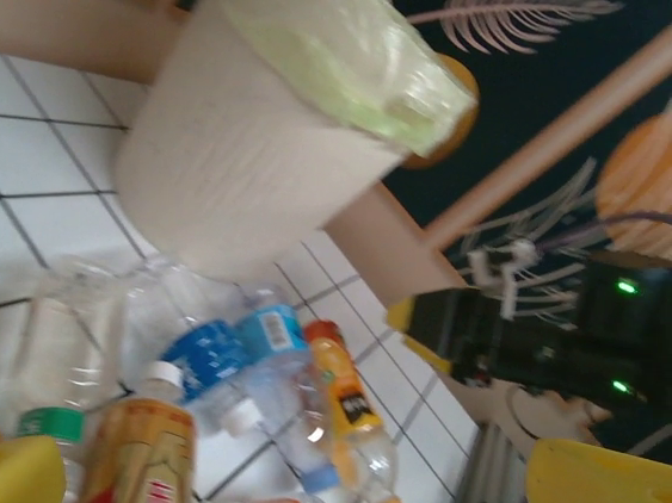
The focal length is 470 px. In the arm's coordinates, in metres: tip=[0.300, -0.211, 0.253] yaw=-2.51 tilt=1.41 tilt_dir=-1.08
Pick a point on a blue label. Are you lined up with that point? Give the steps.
Blue label: pixel (209, 354)
Spot straight below the gripper: below the picture
Error right in the picture ≈ 0.066 m
Error up in the picture ≈ 0.199 m
Picture right, in the arm's axes = (cos(yaw), sin(yaw)) = (cos(-2.51), sin(-2.51)) = (-0.807, -0.590)
Picture up, in the arm's axes = (-sin(yaw), cos(yaw)) = (0.590, -0.807)
Move = error right × picture right + error up × picture up = 0.066 × (-0.807, -0.590) + 0.199 × (0.590, -0.807) = (0.064, -0.200) m
New position = tip + move = (0.300, -0.211) + (0.064, -0.200) = (0.364, -0.411) m
Distance to move = √(0.064² + (-0.200)²) = 0.210 m
Lined up (within 0.02 m)? 0.210 ≥ 0.02, so no
